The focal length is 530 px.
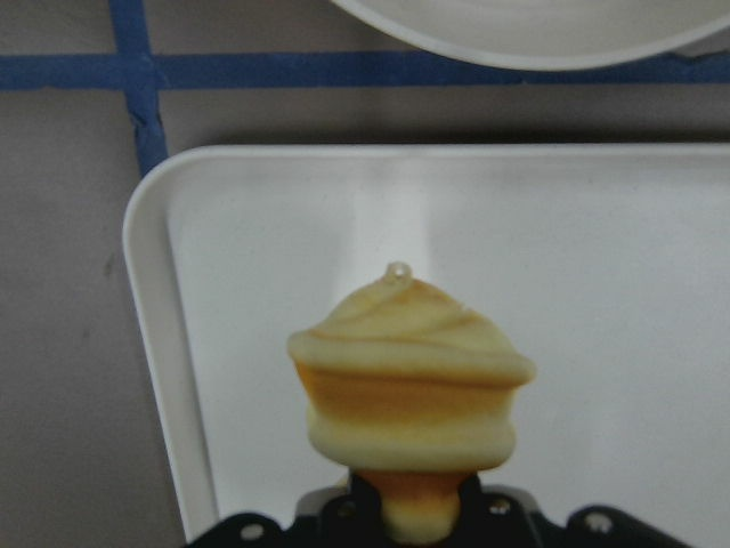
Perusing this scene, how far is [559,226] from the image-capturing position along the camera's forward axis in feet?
0.571

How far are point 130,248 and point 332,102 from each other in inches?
3.06

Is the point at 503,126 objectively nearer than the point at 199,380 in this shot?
Yes

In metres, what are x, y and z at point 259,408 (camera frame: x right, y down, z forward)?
(-0.041, 0.051, 0.205)

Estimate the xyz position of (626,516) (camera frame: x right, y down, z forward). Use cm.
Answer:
(5.2, 4.8, 10.6)

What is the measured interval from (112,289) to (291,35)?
107 millimetres

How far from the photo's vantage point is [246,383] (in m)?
0.200

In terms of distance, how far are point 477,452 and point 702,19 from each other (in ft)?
0.383

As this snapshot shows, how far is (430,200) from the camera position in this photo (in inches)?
6.73

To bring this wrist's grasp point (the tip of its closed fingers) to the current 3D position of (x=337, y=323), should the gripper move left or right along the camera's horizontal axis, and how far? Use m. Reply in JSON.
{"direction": "left", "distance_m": 0.019}

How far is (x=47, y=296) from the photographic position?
189 millimetres

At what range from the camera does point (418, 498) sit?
0.112 meters

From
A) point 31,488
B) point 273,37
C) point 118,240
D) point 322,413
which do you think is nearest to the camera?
point 322,413

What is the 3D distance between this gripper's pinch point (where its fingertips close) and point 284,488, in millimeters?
83

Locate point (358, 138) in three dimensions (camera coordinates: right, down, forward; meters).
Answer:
(-0.002, -0.043, 0.165)

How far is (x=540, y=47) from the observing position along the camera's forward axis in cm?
13.3

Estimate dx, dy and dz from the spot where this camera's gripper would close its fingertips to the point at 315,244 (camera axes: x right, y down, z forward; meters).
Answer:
(-0.029, -0.068, 0.017)

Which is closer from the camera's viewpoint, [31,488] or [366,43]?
[366,43]

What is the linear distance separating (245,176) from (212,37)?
1.61 inches

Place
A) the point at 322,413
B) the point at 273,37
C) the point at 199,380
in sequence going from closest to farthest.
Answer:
the point at 322,413 < the point at 273,37 < the point at 199,380

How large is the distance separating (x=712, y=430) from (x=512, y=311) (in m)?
0.100

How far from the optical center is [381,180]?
16.8 centimetres

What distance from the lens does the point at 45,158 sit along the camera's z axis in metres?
0.168

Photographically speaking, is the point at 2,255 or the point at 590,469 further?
the point at 590,469

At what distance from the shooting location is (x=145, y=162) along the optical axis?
0.553 ft

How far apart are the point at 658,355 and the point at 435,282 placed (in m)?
0.088

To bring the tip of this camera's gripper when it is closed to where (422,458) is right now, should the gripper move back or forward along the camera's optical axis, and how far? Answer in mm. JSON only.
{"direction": "back", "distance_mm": 49}
